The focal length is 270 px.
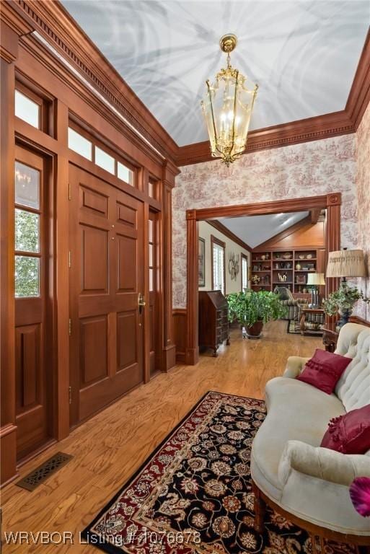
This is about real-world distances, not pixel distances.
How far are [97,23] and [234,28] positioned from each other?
1030mm

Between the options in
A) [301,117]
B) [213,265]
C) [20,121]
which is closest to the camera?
[20,121]

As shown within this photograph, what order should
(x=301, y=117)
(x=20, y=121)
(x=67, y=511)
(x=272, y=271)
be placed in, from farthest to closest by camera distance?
1. (x=272, y=271)
2. (x=301, y=117)
3. (x=20, y=121)
4. (x=67, y=511)

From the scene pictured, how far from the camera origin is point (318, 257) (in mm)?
8438

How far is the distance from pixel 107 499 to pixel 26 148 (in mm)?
2343

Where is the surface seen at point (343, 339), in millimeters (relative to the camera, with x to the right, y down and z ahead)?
(1291, 508, 2230)

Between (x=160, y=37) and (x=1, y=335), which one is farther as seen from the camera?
(x=160, y=37)

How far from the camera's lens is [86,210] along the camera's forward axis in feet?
8.16

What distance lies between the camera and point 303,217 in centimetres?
930

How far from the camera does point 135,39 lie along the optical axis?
2156 mm

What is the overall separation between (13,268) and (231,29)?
2.37 meters

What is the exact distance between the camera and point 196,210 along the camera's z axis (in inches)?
160

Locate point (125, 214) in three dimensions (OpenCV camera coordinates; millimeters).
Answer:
(-663, -691, 3037)

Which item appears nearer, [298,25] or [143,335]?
[298,25]

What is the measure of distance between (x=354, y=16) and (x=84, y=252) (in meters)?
2.75

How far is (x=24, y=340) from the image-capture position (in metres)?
1.95

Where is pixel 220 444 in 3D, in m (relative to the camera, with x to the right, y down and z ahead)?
(0.27, 1.27, 2.08)

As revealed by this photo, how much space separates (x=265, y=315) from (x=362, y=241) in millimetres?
3260

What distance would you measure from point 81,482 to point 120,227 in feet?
7.20

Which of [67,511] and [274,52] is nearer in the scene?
[67,511]

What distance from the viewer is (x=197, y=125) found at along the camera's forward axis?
3416 millimetres

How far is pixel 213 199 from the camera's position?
3.98 m

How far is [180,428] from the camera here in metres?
2.30
